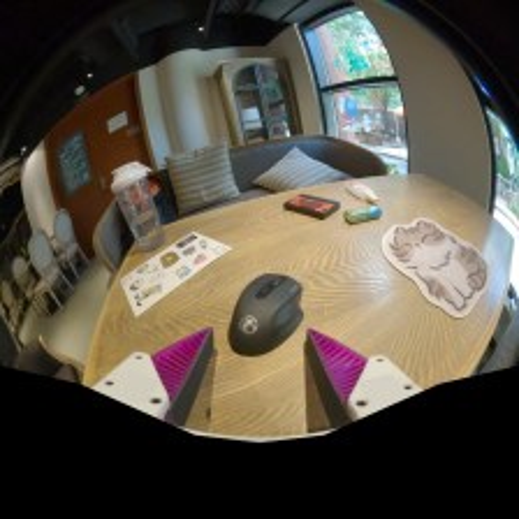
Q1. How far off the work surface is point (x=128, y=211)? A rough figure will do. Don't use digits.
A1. Twelve centimetres.

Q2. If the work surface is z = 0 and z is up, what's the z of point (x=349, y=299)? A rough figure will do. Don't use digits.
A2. Zero centimetres.

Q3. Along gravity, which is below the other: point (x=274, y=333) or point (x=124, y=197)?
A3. Point (x=274, y=333).

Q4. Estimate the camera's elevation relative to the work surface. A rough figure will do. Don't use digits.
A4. Twenty centimetres.

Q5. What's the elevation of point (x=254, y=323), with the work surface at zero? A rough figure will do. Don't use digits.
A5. Three centimetres.

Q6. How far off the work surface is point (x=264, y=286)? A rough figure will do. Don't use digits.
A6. Four centimetres.

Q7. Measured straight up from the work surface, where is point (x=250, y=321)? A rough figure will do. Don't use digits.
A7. Three centimetres.

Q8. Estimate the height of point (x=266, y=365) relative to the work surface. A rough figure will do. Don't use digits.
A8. Zero centimetres.

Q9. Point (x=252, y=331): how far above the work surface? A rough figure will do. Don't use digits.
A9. Three centimetres.

